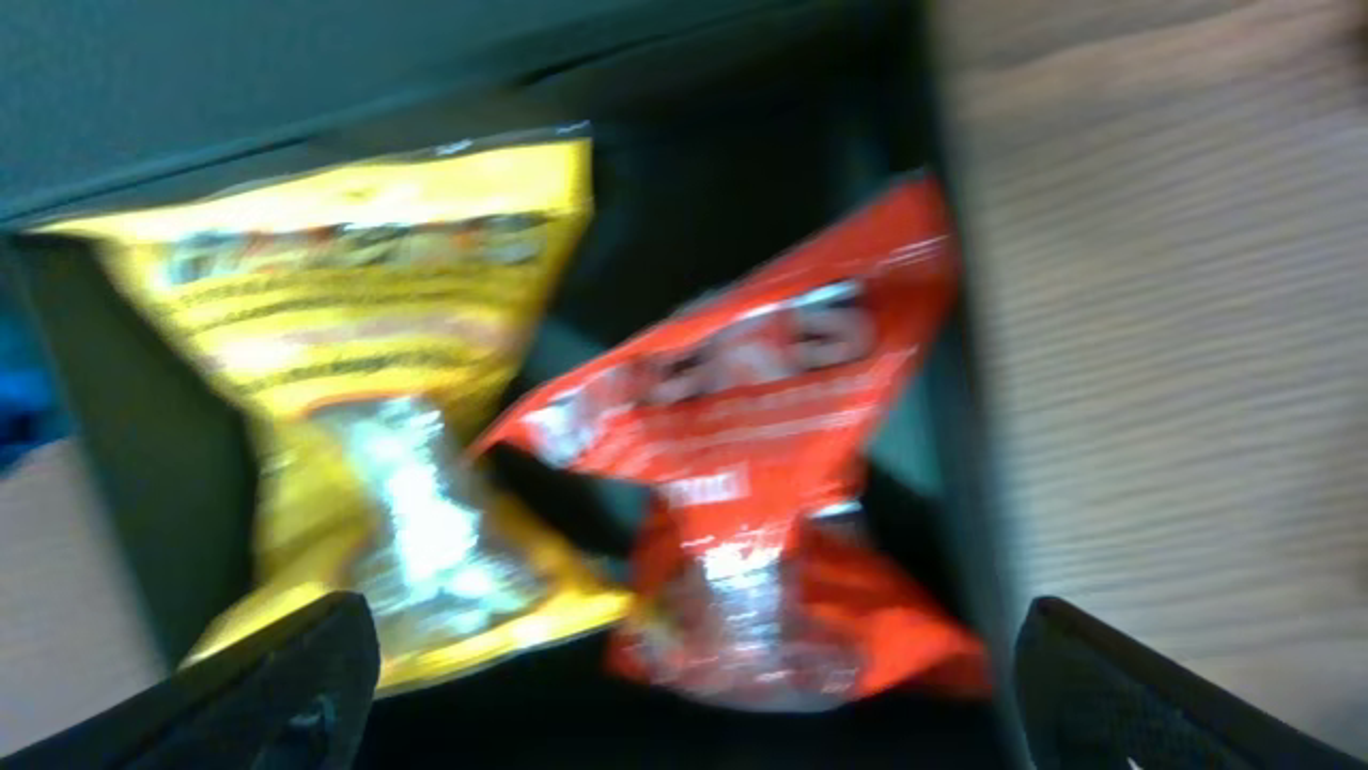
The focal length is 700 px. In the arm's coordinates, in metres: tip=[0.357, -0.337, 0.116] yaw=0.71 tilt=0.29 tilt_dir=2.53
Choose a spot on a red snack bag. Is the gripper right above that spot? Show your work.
Red snack bag: at (723, 409)
Going straight down, the gripper lands at: (703, 498)
Gap right in the image ≈ 0.004 m
Gap up in the image ≈ 0.020 m
Image right, in the arm's axes = (cos(yaw), sin(yaw)) = (cos(0.71), sin(0.71)) = (0.758, 0.652)
Image up, in the arm's axes = (-sin(yaw), cos(yaw)) = (-0.652, 0.758)
Move = gap right × image right + gap up × image up = 0.004 × (0.758, 0.652) + 0.020 × (-0.652, 0.758) = (-0.010, 0.018) m
Target = tip + move = (0.357, -0.337) + (-0.010, 0.018) = (0.347, -0.319) m
Distance to move = √((-0.010)² + 0.018²) = 0.021 m
Lined up (within 0.02 m)? 0.021 ≥ 0.02, so no
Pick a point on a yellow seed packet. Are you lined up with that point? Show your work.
Yellow seed packet: at (345, 285)
Going straight down, the gripper lands at: (703, 498)
Gap right in the image ≈ -0.086 m
Gap up in the image ≈ 0.045 m
Image right, in the arm's axes = (cos(yaw), sin(yaw)) = (cos(0.71), sin(0.71)) = (0.758, 0.652)
Image up, in the arm's axes = (-sin(yaw), cos(yaw)) = (-0.652, 0.758)
Move = gap right × image right + gap up × image up = -0.086 × (0.758, 0.652) + 0.045 × (-0.652, 0.758) = (-0.095, -0.022) m
Target = tip + move = (0.357, -0.337) + (-0.095, -0.022) = (0.262, -0.359) m
Distance to move = √((-0.095)² + (-0.022)²) = 0.098 m
Lined up (within 0.02 m)? 0.098 ≥ 0.02, so no
